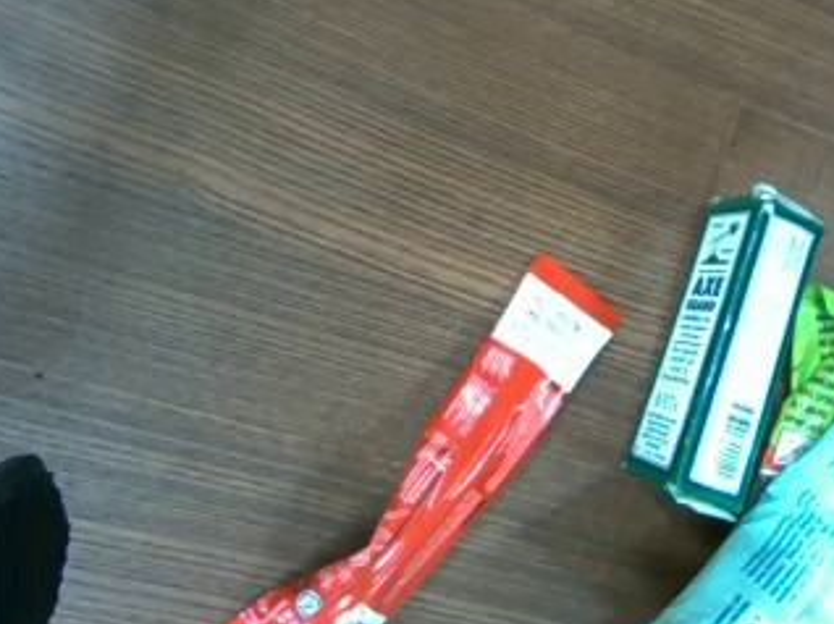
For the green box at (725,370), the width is 0.036 m.
